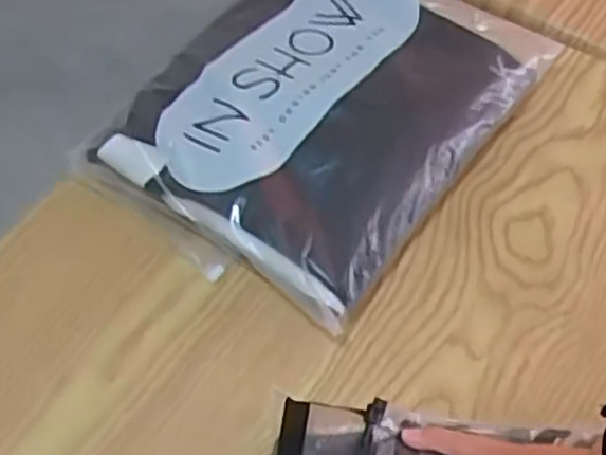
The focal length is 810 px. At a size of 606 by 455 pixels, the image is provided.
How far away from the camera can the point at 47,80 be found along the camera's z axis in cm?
170.3

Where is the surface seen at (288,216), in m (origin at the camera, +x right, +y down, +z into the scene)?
(-0.009, -0.007, 0.534)

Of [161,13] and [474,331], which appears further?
[161,13]

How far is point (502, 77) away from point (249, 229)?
8.97 inches

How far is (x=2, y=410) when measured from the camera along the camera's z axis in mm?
519

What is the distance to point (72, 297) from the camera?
0.56m

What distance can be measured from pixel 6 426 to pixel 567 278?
0.38 meters

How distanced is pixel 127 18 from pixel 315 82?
128.7cm

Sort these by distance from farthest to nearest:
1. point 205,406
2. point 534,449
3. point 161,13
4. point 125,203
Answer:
point 161,13 > point 125,203 > point 205,406 > point 534,449

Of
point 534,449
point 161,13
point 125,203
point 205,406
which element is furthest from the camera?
point 161,13

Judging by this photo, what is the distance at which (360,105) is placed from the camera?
1.896 ft

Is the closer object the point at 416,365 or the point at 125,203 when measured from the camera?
the point at 416,365

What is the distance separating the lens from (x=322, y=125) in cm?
56.4

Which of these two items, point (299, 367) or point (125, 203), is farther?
point (125, 203)

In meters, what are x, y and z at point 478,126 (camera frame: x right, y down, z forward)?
(0.129, -0.074, 0.587)

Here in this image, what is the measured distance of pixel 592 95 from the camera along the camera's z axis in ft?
2.11

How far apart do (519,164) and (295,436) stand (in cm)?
27.7

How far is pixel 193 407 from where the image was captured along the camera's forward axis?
1.723ft

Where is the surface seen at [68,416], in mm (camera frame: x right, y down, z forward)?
(-147, 118, 522)

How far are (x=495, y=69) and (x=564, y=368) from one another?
0.23 m

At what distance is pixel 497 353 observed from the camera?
0.53m

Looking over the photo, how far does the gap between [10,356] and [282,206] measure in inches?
7.82

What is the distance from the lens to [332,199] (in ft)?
1.78
